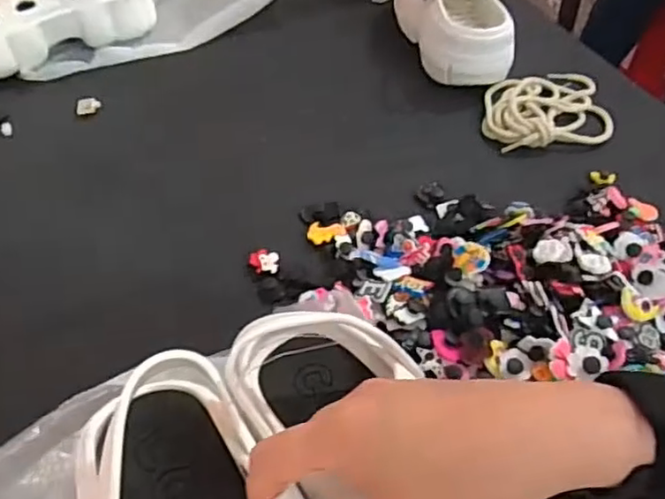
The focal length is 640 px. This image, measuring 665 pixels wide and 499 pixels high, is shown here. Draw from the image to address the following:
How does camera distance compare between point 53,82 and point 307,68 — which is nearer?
point 53,82

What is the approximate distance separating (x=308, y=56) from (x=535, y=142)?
515mm

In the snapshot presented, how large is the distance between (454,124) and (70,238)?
379mm

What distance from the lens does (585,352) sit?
0.42m

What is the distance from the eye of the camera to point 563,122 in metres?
0.65

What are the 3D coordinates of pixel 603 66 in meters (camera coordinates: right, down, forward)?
(0.318, -0.212, 0.755)

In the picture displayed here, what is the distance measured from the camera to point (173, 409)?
1.147 feet

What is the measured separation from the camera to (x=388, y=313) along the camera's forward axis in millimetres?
469

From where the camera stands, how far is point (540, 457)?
22.2cm

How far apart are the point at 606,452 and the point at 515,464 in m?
0.03

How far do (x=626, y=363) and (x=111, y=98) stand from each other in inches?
22.33

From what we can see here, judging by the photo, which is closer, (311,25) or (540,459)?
(540,459)

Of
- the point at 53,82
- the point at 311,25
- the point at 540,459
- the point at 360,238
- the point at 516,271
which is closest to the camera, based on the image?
the point at 540,459

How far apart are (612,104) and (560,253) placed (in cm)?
34.6

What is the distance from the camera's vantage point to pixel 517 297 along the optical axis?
468 mm

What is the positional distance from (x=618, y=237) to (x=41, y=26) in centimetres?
63.4

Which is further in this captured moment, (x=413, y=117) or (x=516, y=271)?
(x=413, y=117)

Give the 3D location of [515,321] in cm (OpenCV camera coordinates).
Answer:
(12.9, 5.1, 44.6)

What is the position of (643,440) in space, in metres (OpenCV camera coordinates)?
(0.105, 0.064, 0.210)

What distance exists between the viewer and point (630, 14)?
1726mm

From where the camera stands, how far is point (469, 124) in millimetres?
652

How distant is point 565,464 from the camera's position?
217mm

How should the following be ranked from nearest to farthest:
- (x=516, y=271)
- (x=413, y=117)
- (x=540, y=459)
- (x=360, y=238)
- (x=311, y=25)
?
(x=540, y=459)
(x=516, y=271)
(x=360, y=238)
(x=413, y=117)
(x=311, y=25)
